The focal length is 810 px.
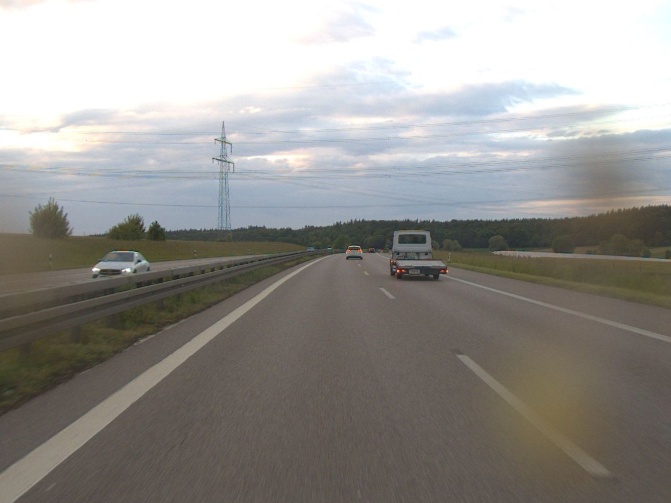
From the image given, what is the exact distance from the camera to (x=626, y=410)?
771 centimetres

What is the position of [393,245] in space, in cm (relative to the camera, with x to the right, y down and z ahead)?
(289, -27, 4017)

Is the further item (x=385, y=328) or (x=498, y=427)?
(x=385, y=328)

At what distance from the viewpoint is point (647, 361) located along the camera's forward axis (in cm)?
1095

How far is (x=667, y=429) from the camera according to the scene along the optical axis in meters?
6.97

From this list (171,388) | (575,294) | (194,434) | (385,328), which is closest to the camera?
(194,434)

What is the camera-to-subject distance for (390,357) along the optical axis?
37.0ft

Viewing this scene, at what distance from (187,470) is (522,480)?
88.7 inches

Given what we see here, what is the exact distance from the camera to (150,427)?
685 centimetres

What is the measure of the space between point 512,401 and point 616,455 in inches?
81.5

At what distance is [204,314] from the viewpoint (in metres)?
17.8

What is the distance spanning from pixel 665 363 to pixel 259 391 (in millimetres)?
5738

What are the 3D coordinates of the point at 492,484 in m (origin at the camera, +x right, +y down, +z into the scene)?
(1.03, 1.46, 5.34)

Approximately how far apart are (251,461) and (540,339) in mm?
8733

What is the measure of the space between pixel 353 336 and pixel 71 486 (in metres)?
8.80

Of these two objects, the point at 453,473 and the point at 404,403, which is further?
the point at 404,403

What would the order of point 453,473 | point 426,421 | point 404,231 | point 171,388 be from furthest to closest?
point 404,231 → point 171,388 → point 426,421 → point 453,473

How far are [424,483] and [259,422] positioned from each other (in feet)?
7.02

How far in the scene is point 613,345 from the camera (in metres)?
12.7

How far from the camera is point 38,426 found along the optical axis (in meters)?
6.82

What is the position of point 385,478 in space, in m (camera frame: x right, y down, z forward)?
(0.33, 1.42, 5.36)

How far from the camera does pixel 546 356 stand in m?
11.5

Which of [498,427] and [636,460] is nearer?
[636,460]
